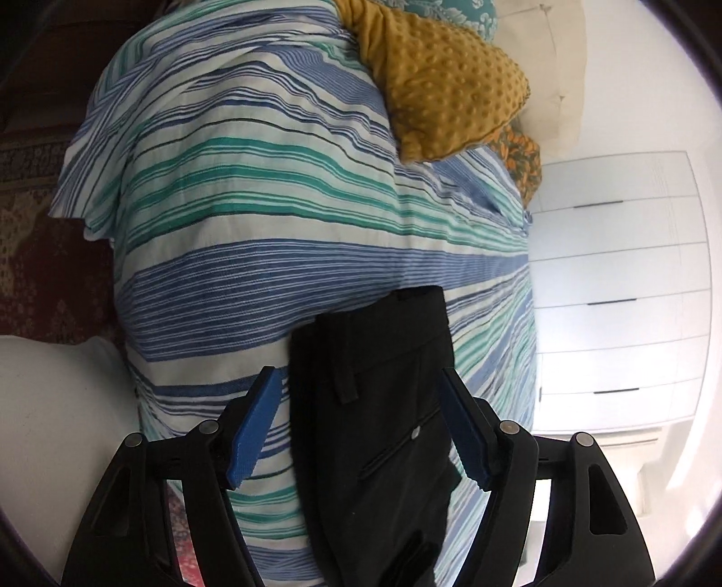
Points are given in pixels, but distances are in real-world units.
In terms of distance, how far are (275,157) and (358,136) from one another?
110mm

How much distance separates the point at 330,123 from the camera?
18.8cm

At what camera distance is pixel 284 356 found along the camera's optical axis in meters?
0.139

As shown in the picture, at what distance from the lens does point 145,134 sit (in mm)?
109

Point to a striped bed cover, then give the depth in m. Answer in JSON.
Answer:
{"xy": [253, 217], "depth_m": 0.133}

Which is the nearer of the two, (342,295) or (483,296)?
(342,295)

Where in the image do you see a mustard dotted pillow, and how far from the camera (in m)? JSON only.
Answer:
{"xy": [451, 90], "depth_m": 0.239}

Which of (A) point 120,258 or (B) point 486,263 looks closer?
(A) point 120,258

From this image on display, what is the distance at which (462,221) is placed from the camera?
0.422m

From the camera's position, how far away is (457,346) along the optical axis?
36.2 centimetres

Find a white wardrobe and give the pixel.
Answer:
(618, 289)

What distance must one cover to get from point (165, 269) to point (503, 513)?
16.2cm

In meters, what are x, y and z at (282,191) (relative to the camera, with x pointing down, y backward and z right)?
(-0.060, -0.147, -0.043)

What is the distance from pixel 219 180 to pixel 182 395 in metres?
0.114

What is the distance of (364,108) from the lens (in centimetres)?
23.0

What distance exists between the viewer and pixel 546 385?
1.969m

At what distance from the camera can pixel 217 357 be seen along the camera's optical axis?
12.2 centimetres

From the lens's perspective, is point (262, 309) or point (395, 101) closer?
point (262, 309)

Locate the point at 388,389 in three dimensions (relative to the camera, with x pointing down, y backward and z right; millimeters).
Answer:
(56, -162, 19)

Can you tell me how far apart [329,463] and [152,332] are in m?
0.121
